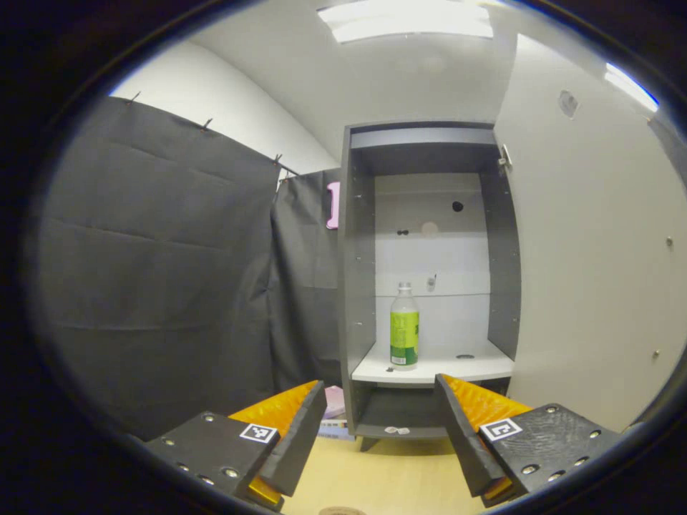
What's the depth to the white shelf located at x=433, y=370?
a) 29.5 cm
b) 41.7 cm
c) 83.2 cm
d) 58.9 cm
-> b) 41.7 cm
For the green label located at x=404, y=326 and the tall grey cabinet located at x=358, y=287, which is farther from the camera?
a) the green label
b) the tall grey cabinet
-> b) the tall grey cabinet
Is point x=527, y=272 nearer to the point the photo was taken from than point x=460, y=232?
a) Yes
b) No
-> a) Yes
